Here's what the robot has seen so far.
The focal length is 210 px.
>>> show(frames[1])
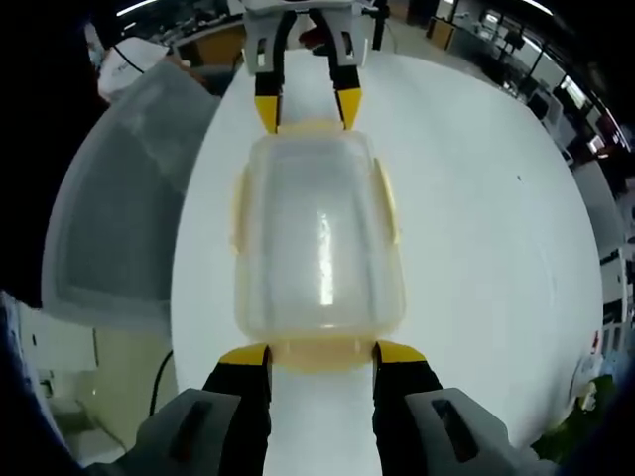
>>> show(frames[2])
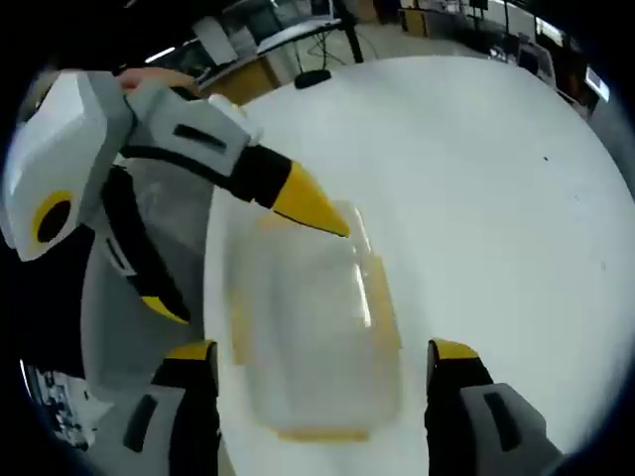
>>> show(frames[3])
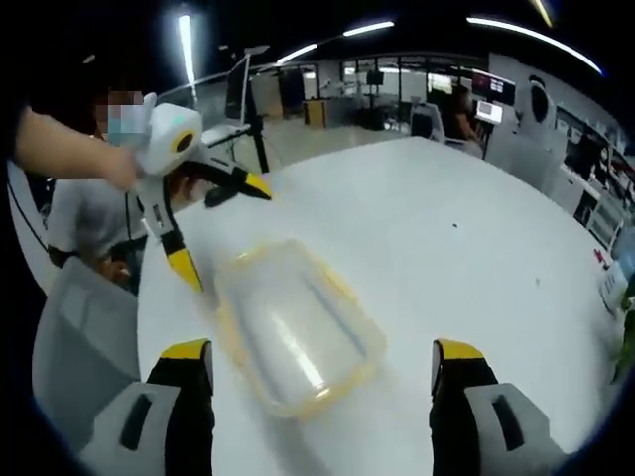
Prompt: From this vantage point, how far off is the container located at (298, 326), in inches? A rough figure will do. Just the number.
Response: 9

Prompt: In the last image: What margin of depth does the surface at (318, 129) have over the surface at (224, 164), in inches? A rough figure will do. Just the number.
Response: 151

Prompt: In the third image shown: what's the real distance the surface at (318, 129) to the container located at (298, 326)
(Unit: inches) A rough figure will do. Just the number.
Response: 182

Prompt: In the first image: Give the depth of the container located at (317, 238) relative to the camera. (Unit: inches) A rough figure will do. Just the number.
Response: 7

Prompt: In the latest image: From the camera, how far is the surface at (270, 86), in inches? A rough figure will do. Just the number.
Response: 148

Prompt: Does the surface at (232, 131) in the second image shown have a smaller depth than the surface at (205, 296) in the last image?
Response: Yes.

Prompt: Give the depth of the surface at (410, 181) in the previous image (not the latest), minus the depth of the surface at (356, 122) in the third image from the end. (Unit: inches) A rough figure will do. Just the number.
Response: -2

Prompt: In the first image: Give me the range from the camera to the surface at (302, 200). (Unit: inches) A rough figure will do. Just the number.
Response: 8

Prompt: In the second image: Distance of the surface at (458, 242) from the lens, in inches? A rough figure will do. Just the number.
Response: 7

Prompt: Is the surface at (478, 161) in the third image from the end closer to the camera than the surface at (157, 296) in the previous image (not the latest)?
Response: No.

